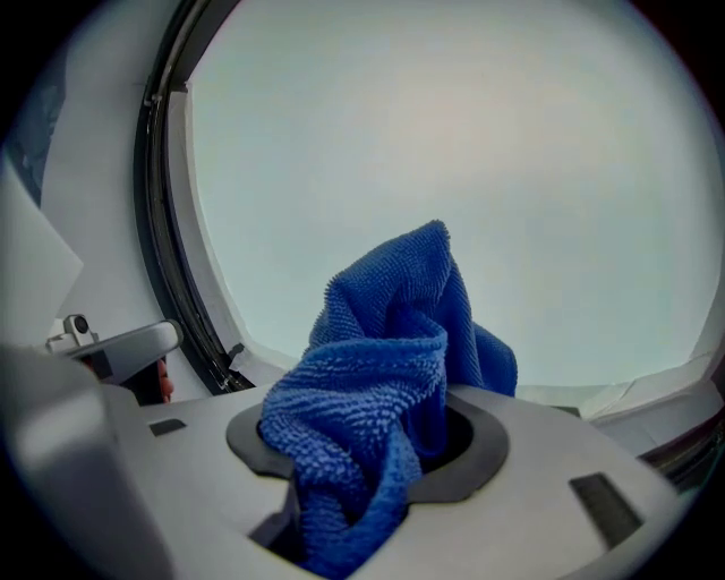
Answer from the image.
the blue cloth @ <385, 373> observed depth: 2.4 in
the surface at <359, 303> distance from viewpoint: 3.1 in
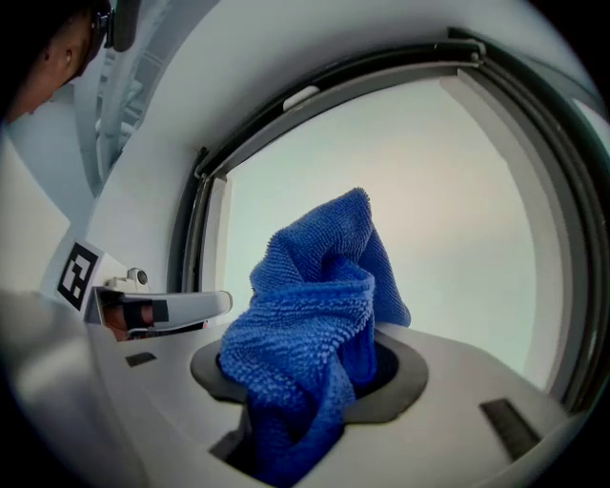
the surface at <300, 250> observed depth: 2.8 in
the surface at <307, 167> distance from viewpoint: 11.2 in
